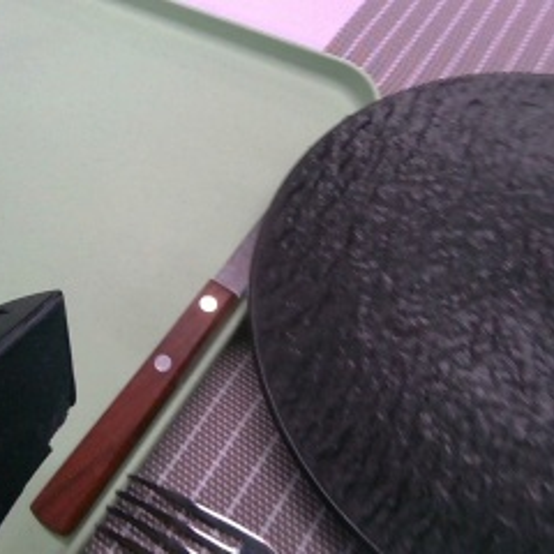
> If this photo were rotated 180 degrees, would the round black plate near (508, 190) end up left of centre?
Yes.
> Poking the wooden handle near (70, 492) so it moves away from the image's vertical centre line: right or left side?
Right.
